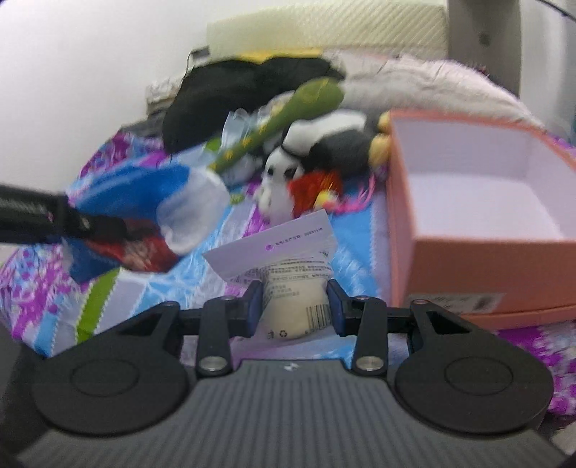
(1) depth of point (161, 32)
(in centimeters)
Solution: Roughly 156.8 centimeters from the viewpoint.
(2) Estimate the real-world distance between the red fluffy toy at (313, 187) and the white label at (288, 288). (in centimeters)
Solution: Roughly 31.0 centimeters in a straight line.
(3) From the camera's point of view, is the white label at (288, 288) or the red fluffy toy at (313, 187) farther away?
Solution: The red fluffy toy lies farther out.
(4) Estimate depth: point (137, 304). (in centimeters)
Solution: Somewhere near 30.1 centimeters.
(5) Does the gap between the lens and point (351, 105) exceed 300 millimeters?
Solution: Yes
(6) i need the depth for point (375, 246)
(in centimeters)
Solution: Point (375, 246) sits about 33.9 centimeters away.
